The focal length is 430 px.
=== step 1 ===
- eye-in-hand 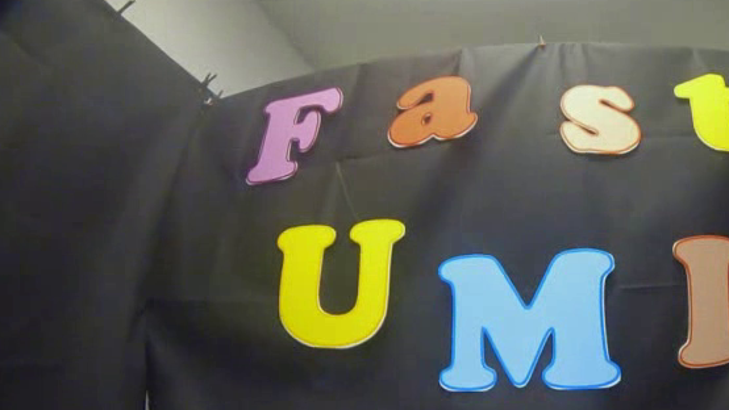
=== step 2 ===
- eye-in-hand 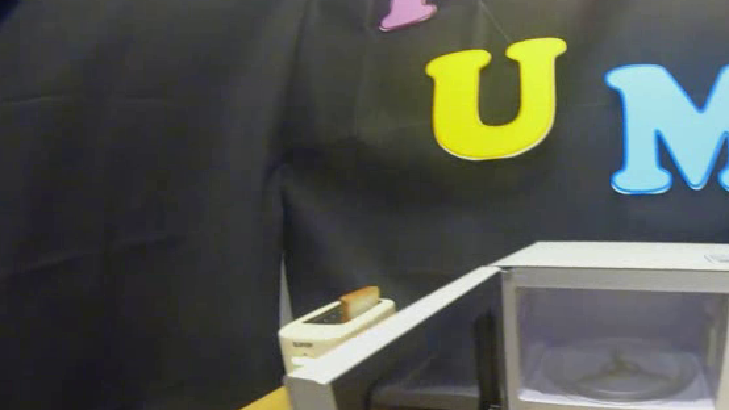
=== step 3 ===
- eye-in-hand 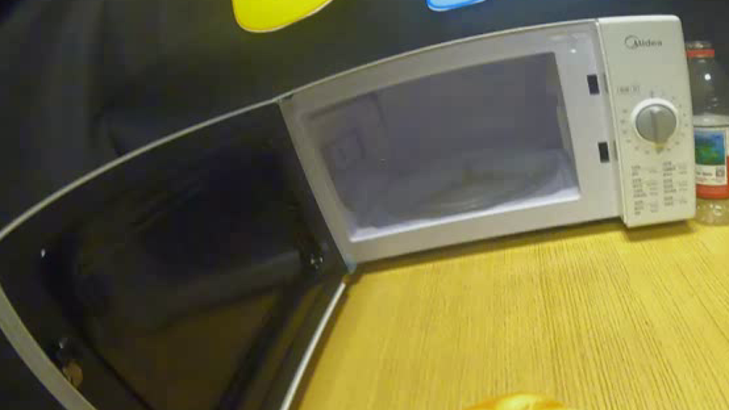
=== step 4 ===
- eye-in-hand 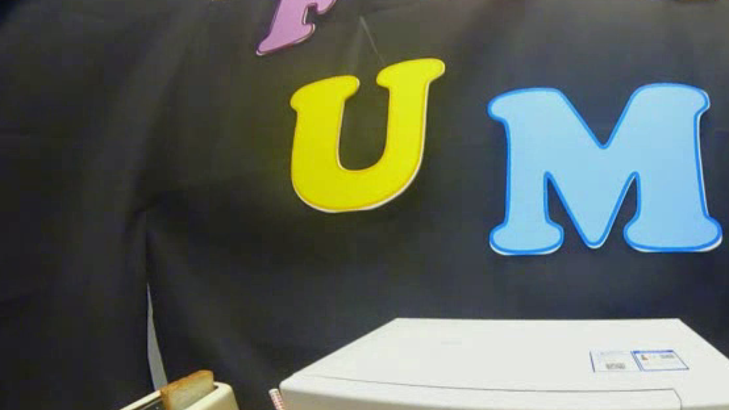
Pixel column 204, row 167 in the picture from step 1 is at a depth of 123.8 cm.
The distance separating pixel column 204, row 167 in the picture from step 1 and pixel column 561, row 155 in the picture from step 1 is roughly 97.6 cm.
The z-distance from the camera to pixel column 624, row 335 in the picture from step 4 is 35.3 cm.
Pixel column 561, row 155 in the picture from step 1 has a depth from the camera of 83.0 cm.
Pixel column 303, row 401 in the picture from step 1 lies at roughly 82.2 cm from the camera.
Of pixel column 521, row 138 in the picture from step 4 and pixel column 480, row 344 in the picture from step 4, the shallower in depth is pixel column 480, row 344 in the picture from step 4.
